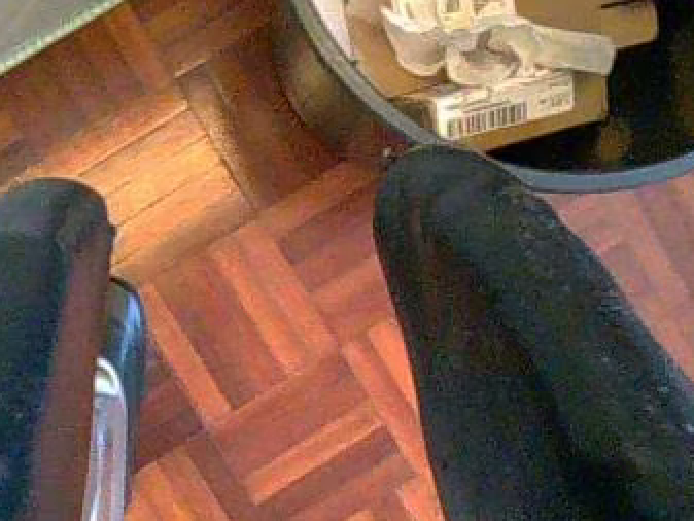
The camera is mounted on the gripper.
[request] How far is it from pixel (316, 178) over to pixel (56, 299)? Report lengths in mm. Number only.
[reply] 590
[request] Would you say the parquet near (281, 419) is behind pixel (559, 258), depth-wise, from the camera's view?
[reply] yes
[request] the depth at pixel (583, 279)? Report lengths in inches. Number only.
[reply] 3
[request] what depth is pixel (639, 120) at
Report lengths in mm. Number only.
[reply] 478
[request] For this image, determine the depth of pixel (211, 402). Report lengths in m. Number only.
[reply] 0.64
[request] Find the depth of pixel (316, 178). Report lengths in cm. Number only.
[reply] 65
